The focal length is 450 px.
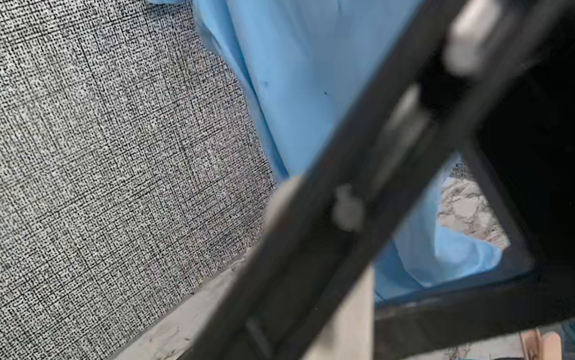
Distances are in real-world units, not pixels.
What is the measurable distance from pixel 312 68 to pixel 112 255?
35.9 cm

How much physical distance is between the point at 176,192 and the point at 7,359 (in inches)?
11.48

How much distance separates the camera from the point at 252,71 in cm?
52.7

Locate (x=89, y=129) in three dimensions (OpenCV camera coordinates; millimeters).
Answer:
(-245, -55, 586)

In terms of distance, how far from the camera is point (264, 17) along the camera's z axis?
0.50 m

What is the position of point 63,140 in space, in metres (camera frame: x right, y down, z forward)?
(-0.269, -0.041, 0.567)

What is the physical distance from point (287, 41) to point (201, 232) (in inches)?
13.12

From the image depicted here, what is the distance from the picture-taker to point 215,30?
0.54 m

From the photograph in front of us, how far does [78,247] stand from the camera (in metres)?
0.59

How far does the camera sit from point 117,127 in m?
0.61

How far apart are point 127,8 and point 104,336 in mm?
405

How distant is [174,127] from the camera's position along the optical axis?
66.6cm

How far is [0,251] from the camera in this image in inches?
21.03

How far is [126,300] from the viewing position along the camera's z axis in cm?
63.8

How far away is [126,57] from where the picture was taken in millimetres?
607

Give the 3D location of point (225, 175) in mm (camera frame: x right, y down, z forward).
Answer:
(-98, -3, 740)
